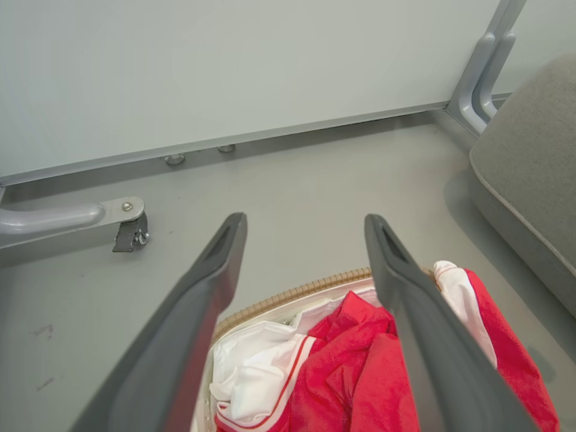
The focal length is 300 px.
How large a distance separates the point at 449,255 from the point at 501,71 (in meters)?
0.51

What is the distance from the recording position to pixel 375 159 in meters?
0.66

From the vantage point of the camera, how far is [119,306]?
43.7 centimetres

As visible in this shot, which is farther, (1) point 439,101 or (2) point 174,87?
(1) point 439,101

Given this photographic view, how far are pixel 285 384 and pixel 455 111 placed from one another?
0.69 m

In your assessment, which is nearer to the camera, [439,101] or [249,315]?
[249,315]

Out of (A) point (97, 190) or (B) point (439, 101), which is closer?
(A) point (97, 190)

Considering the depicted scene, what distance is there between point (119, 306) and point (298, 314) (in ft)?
0.94

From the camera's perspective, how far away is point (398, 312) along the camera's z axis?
0.252ft

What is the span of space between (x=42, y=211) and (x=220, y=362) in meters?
0.35

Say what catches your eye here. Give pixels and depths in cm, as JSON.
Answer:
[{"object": "clothing", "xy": [357, 360], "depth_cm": 28.3}]

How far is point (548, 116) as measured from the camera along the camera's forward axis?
35.4 cm

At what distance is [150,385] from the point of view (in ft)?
0.18

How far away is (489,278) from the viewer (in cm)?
48.5

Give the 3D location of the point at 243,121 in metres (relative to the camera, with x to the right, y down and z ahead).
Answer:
(-0.081, -0.176, 0.541)

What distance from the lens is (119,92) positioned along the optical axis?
0.43m

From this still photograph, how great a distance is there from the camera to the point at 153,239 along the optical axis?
19.98 inches

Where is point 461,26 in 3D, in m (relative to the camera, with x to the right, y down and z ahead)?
(0.337, -0.368, 0.530)
